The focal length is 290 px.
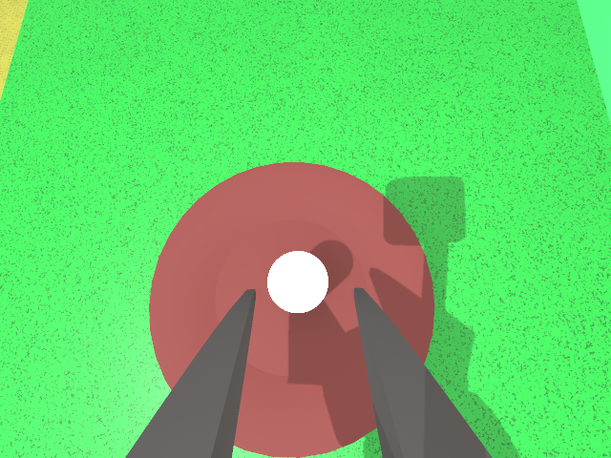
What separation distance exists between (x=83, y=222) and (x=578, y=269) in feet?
1.257

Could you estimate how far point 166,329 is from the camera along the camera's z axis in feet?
0.654

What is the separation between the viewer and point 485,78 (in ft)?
0.807

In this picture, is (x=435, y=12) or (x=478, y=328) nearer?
(x=478, y=328)

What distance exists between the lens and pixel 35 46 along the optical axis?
0.285 metres

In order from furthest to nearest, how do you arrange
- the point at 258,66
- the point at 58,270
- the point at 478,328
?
the point at 258,66, the point at 58,270, the point at 478,328

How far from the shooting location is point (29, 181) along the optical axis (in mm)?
250

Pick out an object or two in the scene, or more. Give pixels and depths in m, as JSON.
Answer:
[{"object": "cylinder", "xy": [298, 281], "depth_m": 0.144}, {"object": "plate", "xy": [289, 350], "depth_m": 0.202}]

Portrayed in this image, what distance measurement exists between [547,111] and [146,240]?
344 mm

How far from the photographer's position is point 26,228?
240 millimetres

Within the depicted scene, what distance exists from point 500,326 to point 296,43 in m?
0.289

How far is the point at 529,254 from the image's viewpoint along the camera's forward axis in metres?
0.211

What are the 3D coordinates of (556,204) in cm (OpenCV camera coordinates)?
(19.0, -1.8, 21.8)

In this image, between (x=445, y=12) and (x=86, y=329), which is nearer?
(x=86, y=329)

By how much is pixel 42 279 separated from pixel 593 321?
1.347 feet

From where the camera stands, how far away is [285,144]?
24.3cm

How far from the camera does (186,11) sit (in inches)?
11.14

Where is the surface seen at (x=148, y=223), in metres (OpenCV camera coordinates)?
(-0.128, -0.004, 0.234)
